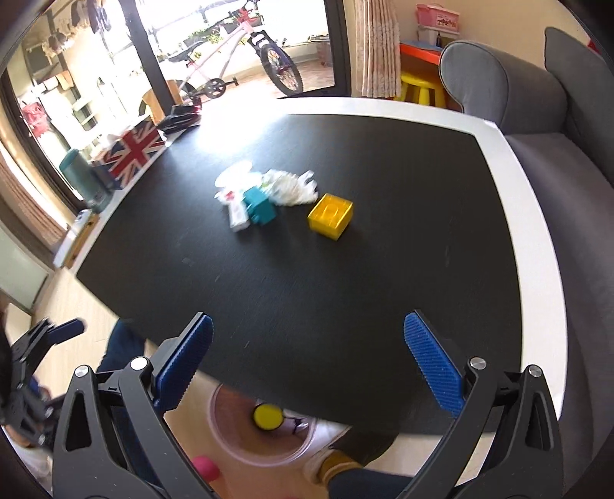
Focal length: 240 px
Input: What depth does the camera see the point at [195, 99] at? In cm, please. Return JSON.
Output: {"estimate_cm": 123.8}
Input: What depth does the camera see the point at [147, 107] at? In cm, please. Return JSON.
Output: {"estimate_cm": 114.6}
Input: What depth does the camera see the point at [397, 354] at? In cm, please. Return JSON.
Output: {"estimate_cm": 16.3}
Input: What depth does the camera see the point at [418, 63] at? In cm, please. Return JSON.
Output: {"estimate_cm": 99.2}
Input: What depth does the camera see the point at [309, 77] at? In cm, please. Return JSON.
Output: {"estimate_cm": 177.0}
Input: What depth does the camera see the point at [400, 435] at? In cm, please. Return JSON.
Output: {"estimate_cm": 12.6}
